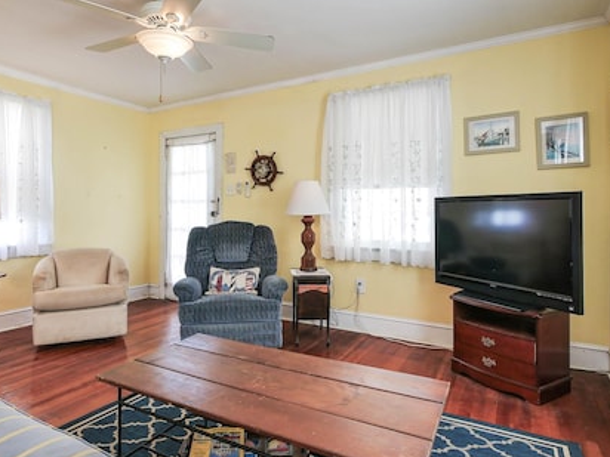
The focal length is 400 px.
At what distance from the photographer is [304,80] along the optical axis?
3.93 metres

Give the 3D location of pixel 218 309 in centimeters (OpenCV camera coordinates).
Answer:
(-66, 61, 297)

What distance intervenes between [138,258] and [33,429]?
4.04m

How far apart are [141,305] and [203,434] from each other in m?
3.42

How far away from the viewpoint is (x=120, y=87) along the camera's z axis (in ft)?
13.5

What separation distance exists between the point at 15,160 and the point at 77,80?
3.31 feet

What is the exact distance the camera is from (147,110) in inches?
195

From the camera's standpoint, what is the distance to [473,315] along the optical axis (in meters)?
2.89

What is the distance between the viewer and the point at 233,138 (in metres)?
4.39

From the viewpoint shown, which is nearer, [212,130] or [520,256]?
[520,256]

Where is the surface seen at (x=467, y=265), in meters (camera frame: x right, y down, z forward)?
(1.14, 0.26, 2.92)

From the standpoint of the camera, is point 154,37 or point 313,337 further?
point 313,337

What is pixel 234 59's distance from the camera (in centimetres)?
342

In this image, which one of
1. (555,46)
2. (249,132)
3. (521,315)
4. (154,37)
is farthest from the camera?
(249,132)

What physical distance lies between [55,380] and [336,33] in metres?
3.15

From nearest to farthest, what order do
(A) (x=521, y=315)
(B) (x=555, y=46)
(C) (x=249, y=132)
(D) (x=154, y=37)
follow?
(D) (x=154, y=37) < (A) (x=521, y=315) < (B) (x=555, y=46) < (C) (x=249, y=132)

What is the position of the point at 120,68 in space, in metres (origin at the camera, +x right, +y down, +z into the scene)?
(-1.73, -1.50, 3.54)

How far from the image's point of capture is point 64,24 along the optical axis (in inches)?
105

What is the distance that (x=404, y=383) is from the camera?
1.65 meters

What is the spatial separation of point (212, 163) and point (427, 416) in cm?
379

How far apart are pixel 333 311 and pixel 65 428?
242cm

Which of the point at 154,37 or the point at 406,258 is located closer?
the point at 154,37

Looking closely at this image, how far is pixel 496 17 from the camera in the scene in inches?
110
